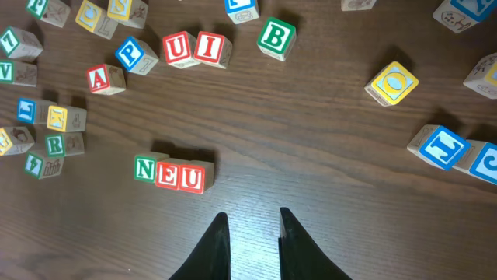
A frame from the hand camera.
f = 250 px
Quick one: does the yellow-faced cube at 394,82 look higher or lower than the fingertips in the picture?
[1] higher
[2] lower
[1] higher
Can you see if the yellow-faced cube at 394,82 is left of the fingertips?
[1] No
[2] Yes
[1] No
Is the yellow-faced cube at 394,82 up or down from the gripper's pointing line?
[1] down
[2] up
[2] up
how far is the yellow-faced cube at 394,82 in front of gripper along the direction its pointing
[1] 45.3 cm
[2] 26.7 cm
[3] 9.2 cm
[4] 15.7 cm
[4] 15.7 cm
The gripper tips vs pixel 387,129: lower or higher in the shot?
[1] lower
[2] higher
[1] lower
